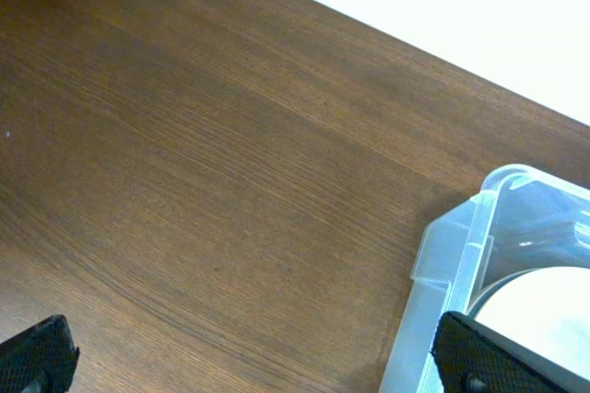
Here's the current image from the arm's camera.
Horizontally, the container @ x=535, y=223 is offset from the gripper to the right.
Along the gripper's pointing direction, the container @ x=535, y=223 lies ahead of the fingertips by 23.9 cm.
